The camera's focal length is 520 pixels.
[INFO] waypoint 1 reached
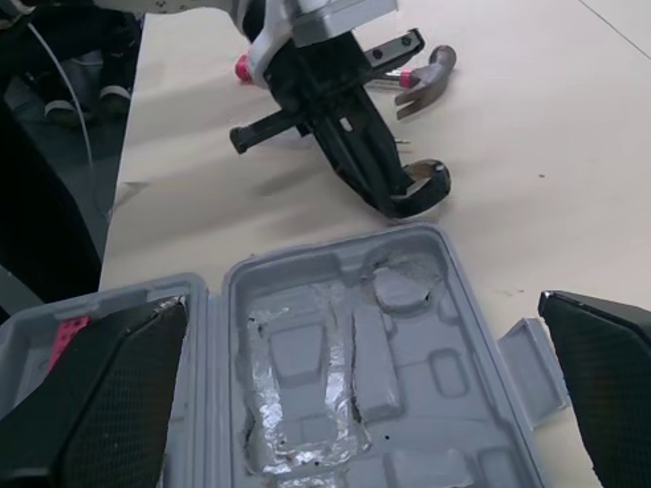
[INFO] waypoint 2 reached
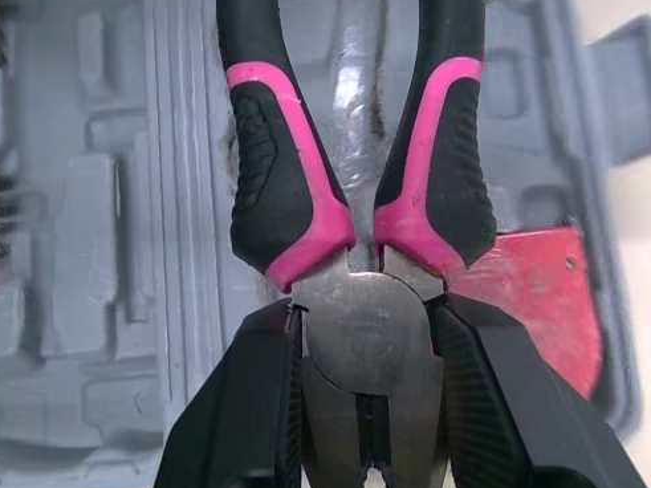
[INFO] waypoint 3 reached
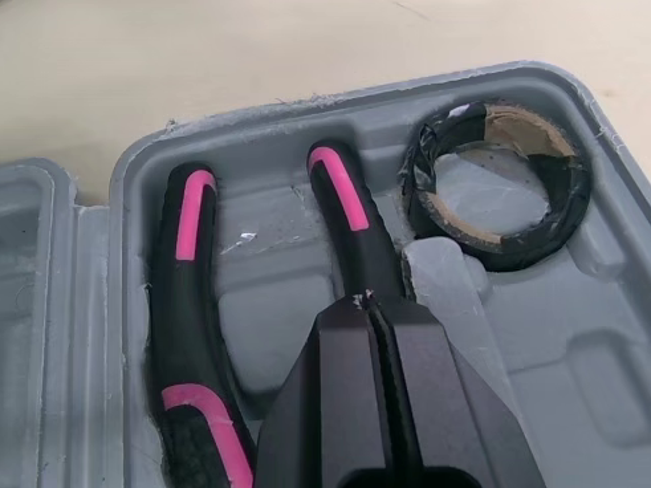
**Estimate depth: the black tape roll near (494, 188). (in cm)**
Close to 13 centimetres.

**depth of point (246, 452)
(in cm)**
I'd say 9 centimetres.

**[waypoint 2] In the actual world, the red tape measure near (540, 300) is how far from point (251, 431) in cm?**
Approximately 12 centimetres.

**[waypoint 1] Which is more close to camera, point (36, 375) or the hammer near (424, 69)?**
Point (36, 375).

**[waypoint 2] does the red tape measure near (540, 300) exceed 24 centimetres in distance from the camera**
No

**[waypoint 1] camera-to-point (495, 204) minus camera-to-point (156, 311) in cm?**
I'd say 22 centimetres.

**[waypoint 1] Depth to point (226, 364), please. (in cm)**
That's 24 centimetres.

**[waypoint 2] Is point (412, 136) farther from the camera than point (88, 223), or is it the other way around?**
That's point (88, 223).

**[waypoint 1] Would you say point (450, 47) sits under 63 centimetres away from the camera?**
Yes

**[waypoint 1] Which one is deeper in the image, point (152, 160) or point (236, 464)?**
I think point (152, 160).

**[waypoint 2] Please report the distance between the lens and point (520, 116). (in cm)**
Around 17 centimetres.

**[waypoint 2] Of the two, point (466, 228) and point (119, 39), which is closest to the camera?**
Pretty sure it's point (466, 228).

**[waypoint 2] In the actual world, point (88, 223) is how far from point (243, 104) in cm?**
It comes to 10 centimetres.

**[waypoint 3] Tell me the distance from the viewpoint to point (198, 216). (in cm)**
I'd estimate 12 centimetres.

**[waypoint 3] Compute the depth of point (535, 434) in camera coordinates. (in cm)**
10 centimetres.

